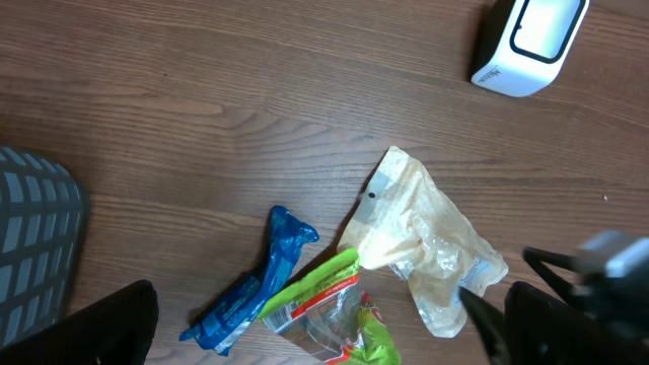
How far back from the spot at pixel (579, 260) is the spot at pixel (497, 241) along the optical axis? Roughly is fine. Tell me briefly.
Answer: About 23 centimetres further away.
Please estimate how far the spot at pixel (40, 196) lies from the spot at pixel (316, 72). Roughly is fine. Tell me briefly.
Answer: That's roughly 30 centimetres.
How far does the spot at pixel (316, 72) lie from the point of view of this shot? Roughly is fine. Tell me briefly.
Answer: The spot at pixel (316, 72) sits about 41 centimetres away.
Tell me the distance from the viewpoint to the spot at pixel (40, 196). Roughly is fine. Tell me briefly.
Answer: The depth is 25 centimetres.
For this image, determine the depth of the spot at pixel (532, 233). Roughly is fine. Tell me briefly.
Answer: 46 centimetres, roughly.
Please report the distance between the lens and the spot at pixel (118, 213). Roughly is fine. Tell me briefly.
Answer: I'd estimate 36 centimetres.
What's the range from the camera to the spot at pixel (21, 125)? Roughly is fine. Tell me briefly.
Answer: Roughly 35 centimetres from the viewpoint.
